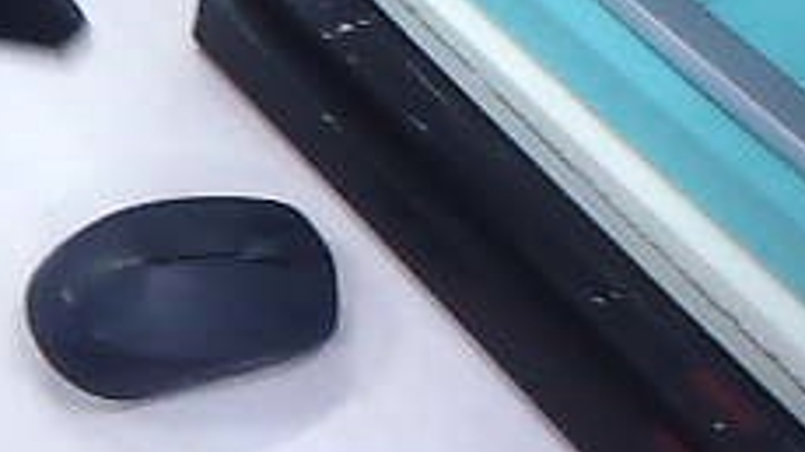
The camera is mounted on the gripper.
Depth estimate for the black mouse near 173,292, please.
In camera coordinates, the black mouse near 173,292 has a depth of 0.485 m.
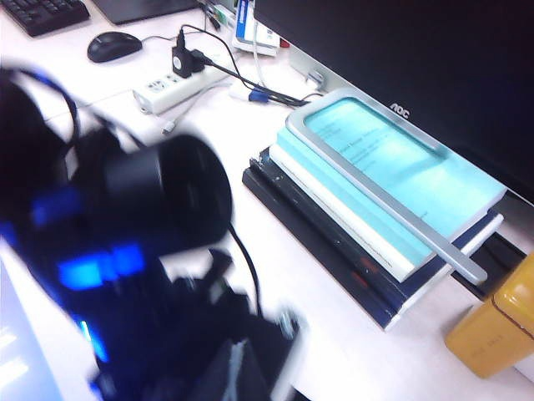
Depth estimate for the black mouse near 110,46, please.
In camera coordinates, the black mouse near 110,46 has a depth of 0.756 m.
